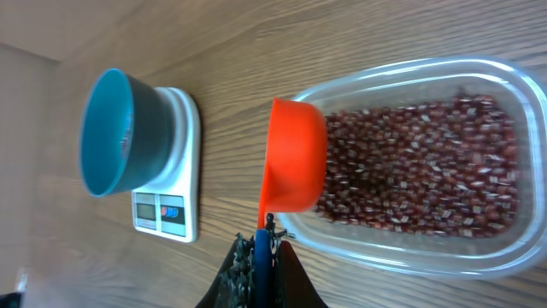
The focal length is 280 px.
Question: Give me the range from the camera to the surface at column 273, row 50.
Answer: ~12.9 inches.

Question: What depth would a depth sensor at the camera report for the surface at column 332, row 76?
Answer: ~10.8 inches.

Question: Check: the surface at column 355, row 257 nearer than 5 inches to camera? Return a boolean.
Answer: False

